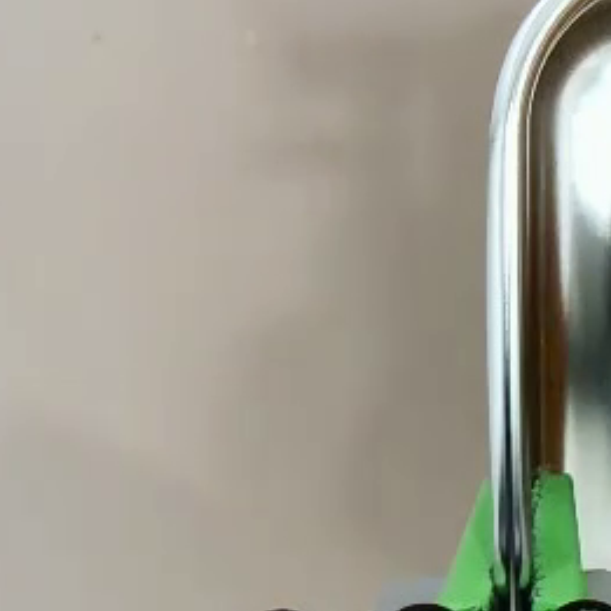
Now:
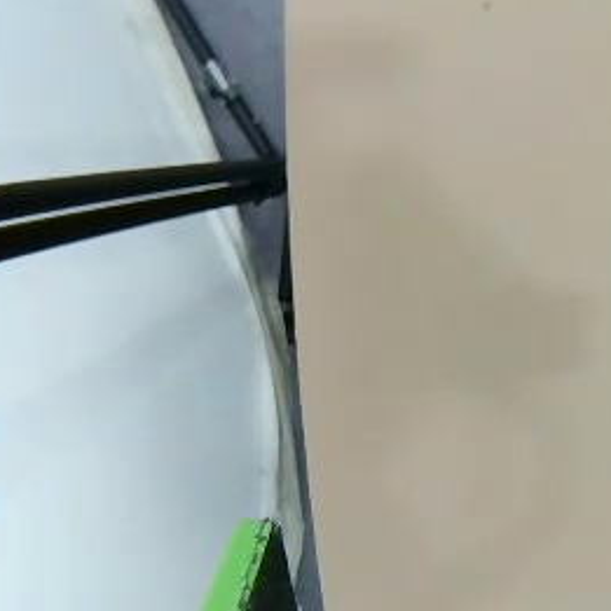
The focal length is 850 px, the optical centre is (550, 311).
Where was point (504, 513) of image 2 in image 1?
[90, 550]
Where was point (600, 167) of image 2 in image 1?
[175, 231]
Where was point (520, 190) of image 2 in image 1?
[107, 245]
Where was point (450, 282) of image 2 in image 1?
[48, 323]
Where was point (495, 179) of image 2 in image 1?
[88, 230]
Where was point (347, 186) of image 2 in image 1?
out of view
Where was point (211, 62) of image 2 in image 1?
hidden
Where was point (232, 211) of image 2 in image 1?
hidden
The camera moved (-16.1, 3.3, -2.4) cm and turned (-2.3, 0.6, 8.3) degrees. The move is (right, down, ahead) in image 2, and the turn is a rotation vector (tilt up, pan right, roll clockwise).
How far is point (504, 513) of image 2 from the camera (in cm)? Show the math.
Match in image 1: (90, 550)
Lens distortion: too large to triangulate
Depth: about 33.6 cm
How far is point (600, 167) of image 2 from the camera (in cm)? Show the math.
Match in image 1: (175, 231)
Lens distortion: too large to triangulate
Depth: about 30.9 cm
